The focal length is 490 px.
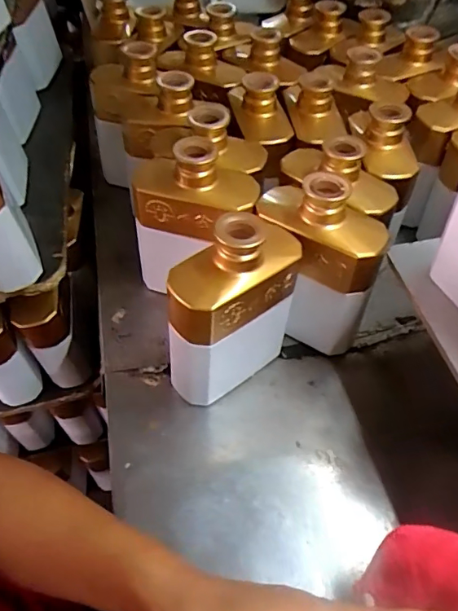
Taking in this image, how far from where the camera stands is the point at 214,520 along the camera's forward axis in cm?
37.6

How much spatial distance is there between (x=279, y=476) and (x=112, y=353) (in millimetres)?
195

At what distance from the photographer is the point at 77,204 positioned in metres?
0.657

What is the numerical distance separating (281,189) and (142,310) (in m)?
0.193

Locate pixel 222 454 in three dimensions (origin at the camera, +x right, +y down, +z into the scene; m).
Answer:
(-0.006, 0.125, 0.413)

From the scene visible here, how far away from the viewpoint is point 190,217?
0.441 m

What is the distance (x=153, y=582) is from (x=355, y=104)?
505 millimetres

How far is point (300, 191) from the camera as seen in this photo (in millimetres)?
437

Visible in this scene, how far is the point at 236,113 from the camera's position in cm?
52.2

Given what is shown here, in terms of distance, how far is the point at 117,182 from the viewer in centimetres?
66.3

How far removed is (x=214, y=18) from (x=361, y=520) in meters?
0.594

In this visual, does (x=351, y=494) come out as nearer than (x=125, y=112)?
Yes

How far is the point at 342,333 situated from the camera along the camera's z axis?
45.3 centimetres

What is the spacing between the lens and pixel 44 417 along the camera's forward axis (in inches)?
29.24

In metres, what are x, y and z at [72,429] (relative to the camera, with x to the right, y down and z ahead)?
(-0.231, 0.184, 0.730)

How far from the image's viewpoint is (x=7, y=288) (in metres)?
0.503

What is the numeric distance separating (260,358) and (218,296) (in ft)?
0.429

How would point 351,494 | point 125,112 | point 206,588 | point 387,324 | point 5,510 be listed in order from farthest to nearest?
1. point 125,112
2. point 387,324
3. point 351,494
4. point 5,510
5. point 206,588

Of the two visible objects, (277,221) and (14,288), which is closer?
(277,221)

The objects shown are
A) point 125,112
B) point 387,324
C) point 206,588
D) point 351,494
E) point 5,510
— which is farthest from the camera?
point 125,112

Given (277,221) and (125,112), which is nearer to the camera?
(277,221)

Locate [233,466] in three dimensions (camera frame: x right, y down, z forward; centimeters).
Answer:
(0.4, 13.2, 40.4)

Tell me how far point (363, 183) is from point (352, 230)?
0.069 metres
